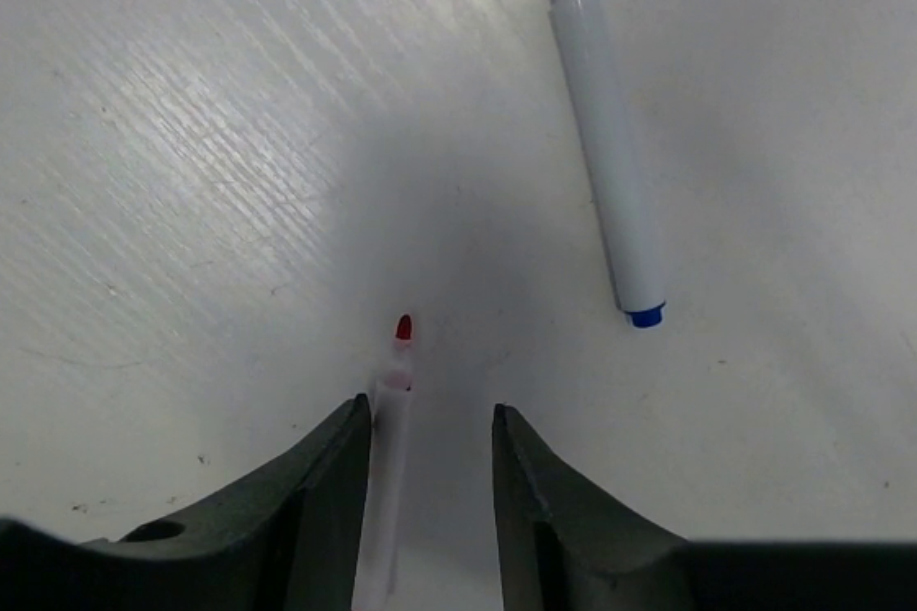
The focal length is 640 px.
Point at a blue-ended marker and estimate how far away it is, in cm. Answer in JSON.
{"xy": [625, 213], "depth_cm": 14.3}
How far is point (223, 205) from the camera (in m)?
0.141
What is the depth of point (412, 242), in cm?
14.6
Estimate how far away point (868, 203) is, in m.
0.147
